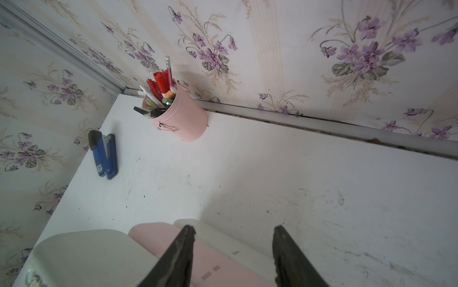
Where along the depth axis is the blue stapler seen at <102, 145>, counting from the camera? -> 18.9 in
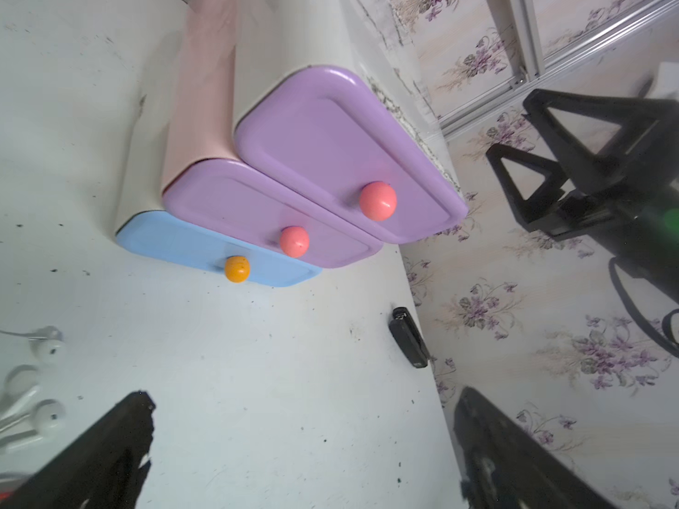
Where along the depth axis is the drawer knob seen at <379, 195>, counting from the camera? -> 7.6 in
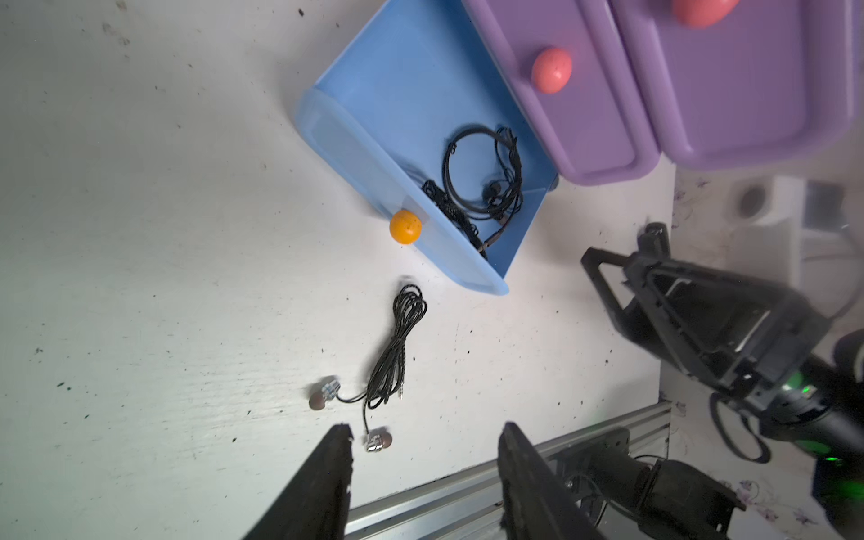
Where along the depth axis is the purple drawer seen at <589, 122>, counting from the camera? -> 8.3 in
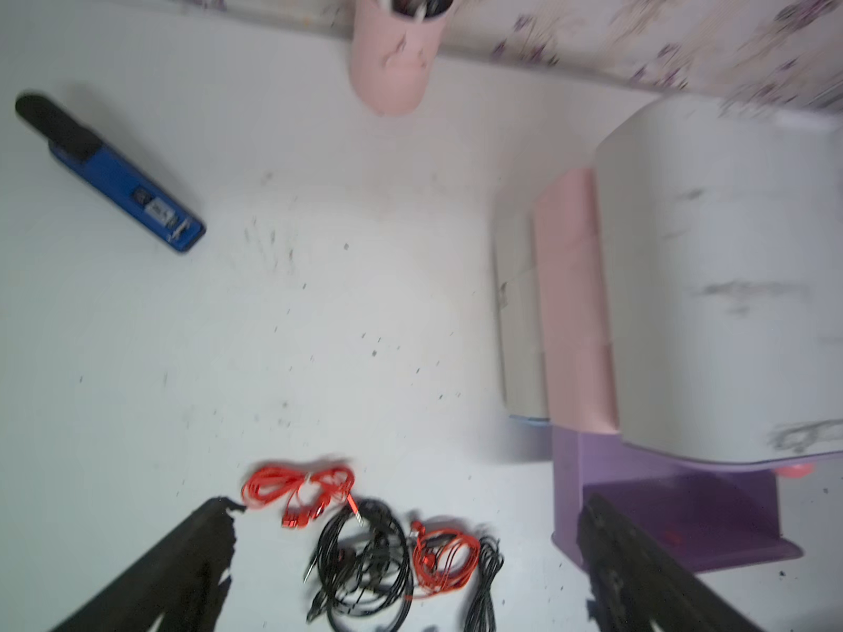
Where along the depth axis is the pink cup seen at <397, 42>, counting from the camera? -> 13.2 in
